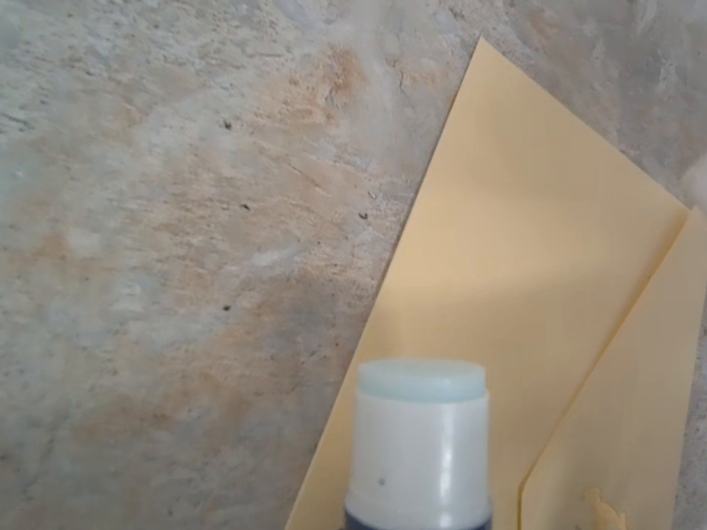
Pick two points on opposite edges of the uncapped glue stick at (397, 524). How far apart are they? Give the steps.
True size ≈ 2.3 cm
Edges: (346, 523), (489, 526)
Size in the image = √((489 - 346)² + (526 - 523)²) = 143 px
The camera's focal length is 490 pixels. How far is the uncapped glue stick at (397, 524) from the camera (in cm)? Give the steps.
Distance = focal length · true size / size in the image = 490 · 2.3 / 143 = 7.9 cm
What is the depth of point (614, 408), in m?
0.147
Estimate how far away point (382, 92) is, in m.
0.132
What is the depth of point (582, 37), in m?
0.176
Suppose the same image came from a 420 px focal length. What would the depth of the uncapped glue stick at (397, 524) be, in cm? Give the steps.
Distance = focal length · true size / size in the image = 420 · 2.3 / 143 = 6.8 cm
